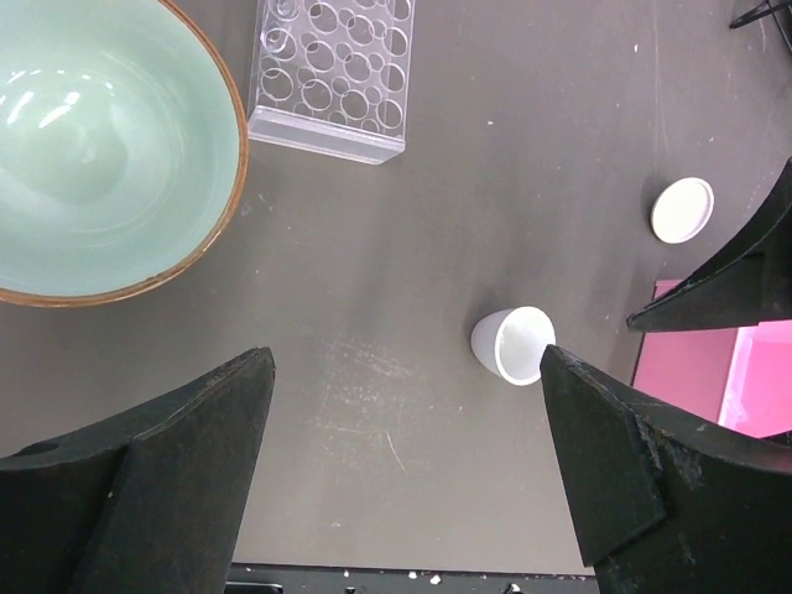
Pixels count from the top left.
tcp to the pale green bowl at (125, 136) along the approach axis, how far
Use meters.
0.100m in the pointing direction.

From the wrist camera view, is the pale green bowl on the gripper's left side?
Yes.

